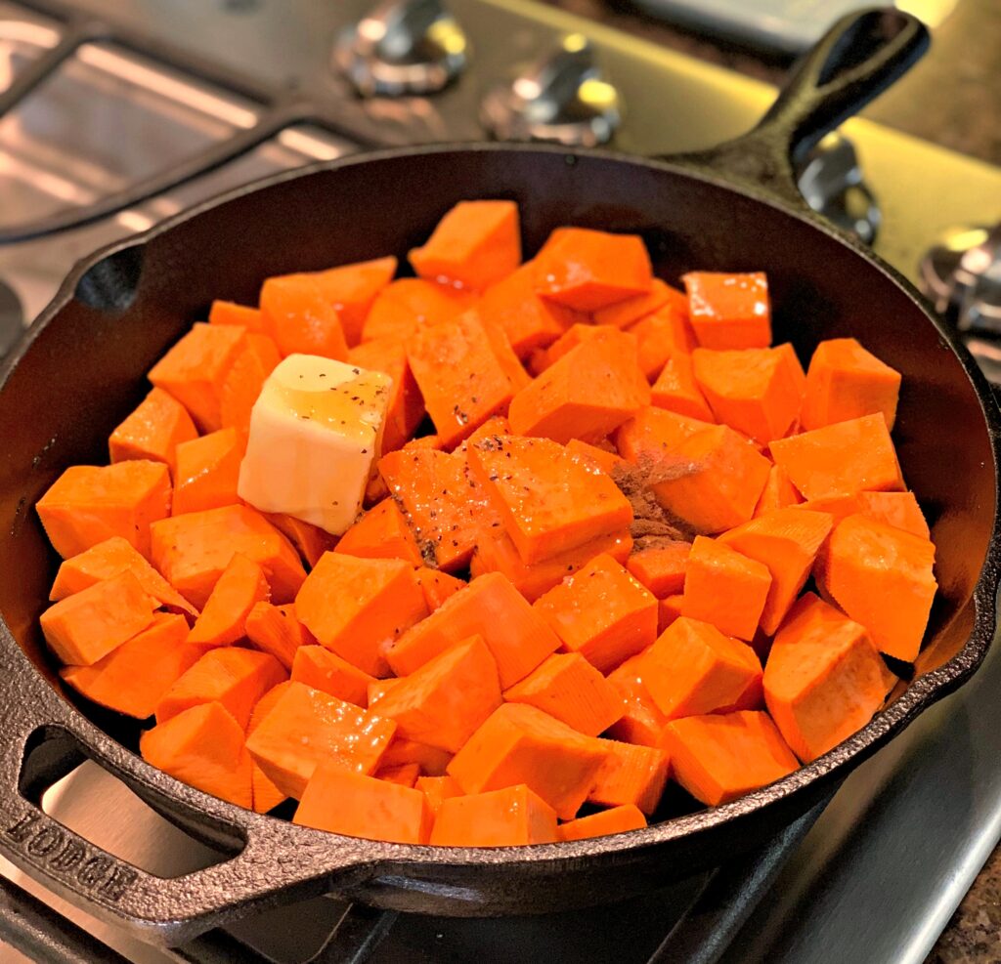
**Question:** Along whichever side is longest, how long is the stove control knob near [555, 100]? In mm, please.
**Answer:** 52 millimeters

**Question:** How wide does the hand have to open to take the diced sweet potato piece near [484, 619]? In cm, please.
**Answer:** 2.9 centimeters

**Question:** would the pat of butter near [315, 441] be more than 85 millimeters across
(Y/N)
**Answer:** N

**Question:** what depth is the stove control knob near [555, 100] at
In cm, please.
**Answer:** 66.9 centimeters

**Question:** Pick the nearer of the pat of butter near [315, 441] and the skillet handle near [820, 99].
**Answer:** the pat of butter

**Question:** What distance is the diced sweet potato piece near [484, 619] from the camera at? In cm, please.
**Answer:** 46.1 centimeters

